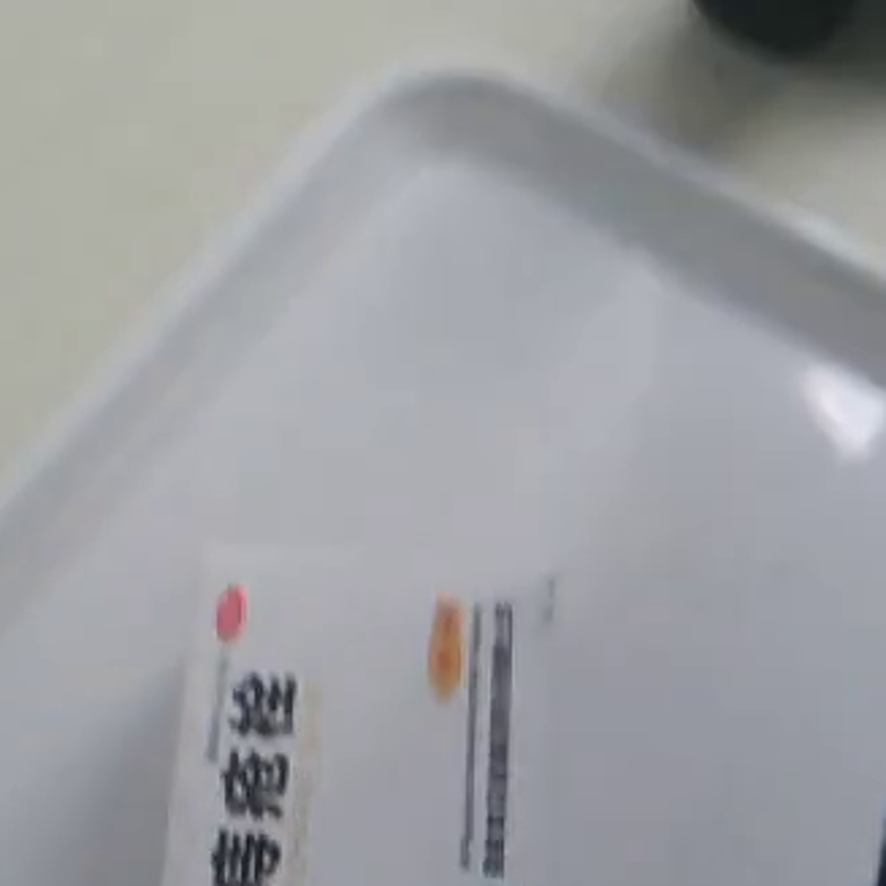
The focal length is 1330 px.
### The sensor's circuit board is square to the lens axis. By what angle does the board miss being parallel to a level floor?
Roughly 29 deg

